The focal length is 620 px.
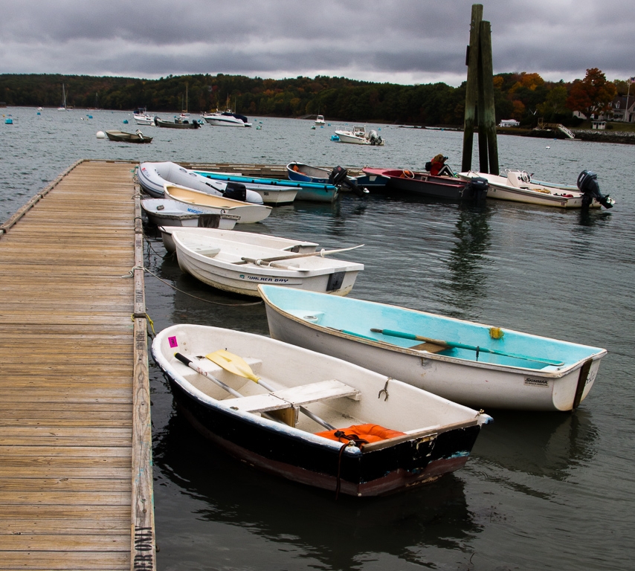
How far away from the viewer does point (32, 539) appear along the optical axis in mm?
3730

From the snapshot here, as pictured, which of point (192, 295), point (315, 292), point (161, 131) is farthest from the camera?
point (161, 131)

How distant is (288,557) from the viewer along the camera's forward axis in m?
4.74

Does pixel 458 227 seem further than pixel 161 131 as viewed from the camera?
No

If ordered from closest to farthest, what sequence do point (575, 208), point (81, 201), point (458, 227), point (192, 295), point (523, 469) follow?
point (523, 469)
point (192, 295)
point (81, 201)
point (458, 227)
point (575, 208)

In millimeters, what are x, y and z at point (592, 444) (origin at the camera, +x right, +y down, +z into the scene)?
(3006, 1732, 6762)

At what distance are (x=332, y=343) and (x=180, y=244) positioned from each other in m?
5.11

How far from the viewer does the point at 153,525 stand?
3842mm

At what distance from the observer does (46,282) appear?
344 inches

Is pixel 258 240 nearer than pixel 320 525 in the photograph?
No

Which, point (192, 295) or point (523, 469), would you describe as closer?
point (523, 469)

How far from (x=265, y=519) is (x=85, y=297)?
4.42 meters

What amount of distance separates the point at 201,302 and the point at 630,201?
1076 inches

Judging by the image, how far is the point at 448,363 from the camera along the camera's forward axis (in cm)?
697

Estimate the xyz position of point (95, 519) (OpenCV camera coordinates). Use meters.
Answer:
(-1.41, 1.49, 3.94)

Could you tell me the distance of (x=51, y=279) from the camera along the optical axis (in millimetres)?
8906

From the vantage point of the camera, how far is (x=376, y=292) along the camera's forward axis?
1245cm

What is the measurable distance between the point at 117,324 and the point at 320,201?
17474 millimetres

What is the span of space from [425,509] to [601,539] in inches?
57.5

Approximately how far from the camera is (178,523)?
5074 millimetres

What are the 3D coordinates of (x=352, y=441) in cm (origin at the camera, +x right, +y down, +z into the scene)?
(28, 125, 499)

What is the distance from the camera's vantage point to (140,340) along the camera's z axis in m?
6.57

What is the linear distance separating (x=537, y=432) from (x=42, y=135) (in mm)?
67438
